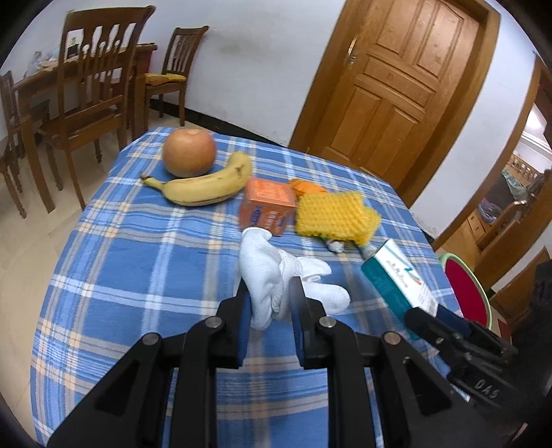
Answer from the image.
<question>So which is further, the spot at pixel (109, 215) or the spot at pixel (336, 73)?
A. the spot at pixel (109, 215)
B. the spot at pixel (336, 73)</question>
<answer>B.</answer>
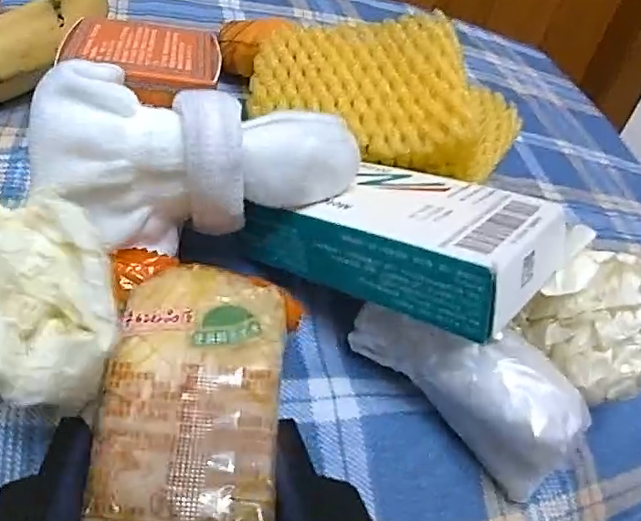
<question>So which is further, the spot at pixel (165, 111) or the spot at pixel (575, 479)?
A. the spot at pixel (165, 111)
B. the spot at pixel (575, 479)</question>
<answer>B.</answer>
